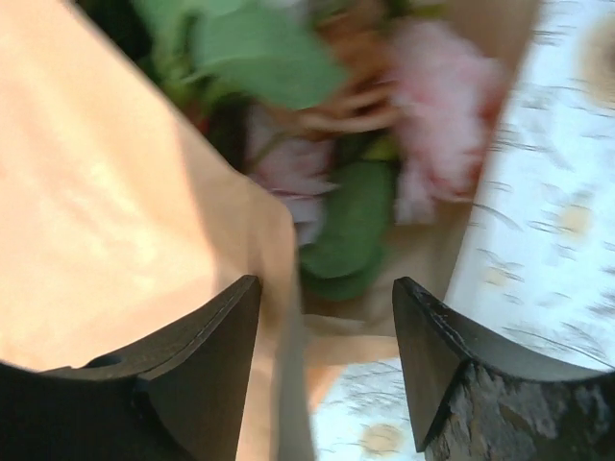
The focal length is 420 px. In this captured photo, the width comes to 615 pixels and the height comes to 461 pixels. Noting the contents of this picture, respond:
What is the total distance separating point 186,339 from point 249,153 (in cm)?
11.3

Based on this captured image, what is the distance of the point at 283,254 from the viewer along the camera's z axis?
0.147 meters

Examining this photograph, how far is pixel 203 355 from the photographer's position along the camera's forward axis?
86 mm

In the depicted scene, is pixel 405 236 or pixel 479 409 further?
pixel 405 236

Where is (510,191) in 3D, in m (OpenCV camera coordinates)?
(0.090, -0.017, 0.180)

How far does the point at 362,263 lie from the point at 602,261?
10.7 cm

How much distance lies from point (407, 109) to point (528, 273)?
9.4 centimetres

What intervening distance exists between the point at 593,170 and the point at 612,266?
0.044 m

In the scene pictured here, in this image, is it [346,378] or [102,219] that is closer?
[102,219]

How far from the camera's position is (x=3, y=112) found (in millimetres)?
206

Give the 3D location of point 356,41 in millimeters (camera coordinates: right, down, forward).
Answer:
(19, -72, 158)

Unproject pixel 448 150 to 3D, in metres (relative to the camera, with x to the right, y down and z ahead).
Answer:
(0.059, -0.033, 0.170)

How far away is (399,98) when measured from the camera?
165 millimetres

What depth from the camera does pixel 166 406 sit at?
6.7 centimetres

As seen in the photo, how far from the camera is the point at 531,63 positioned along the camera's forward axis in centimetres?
16.8

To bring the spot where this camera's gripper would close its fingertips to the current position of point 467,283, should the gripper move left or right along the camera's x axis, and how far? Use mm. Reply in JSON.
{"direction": "right", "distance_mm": 69}

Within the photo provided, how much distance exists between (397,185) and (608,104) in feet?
0.305

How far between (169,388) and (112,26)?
0.178m

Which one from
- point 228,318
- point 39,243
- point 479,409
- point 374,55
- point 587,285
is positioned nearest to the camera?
point 479,409

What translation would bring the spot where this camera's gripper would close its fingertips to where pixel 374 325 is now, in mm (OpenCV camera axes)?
(26, 27, 55)

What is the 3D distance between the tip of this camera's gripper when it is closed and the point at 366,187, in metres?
0.055

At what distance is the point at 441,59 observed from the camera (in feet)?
0.535

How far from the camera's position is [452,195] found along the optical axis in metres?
0.182

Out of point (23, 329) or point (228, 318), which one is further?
point (23, 329)

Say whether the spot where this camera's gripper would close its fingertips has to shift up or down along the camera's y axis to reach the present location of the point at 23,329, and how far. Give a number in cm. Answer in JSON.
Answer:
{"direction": "down", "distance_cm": 3.4}

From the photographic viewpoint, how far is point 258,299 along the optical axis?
14.8 cm

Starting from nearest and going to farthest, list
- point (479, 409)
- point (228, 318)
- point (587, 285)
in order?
point (479, 409) → point (228, 318) → point (587, 285)
